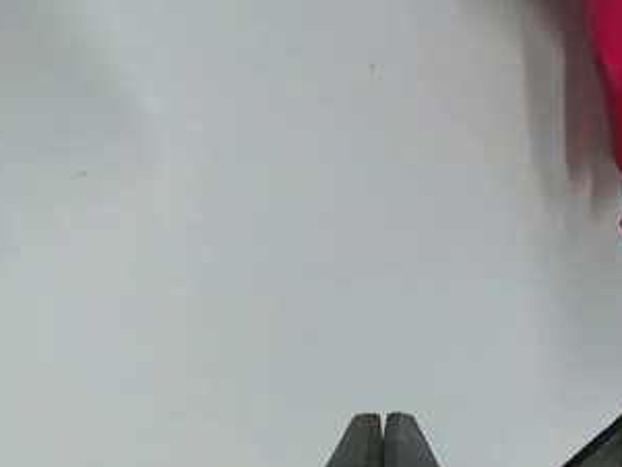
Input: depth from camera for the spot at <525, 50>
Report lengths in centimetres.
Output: About 27.9 cm
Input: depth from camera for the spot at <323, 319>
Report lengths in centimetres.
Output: About 27.9 cm
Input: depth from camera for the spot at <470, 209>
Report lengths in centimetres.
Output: About 29.8 cm
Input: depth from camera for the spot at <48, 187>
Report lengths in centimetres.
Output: About 20.6 cm
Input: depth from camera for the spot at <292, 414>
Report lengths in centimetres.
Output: About 29.0 cm
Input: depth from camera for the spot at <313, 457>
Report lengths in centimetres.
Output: About 30.8 cm
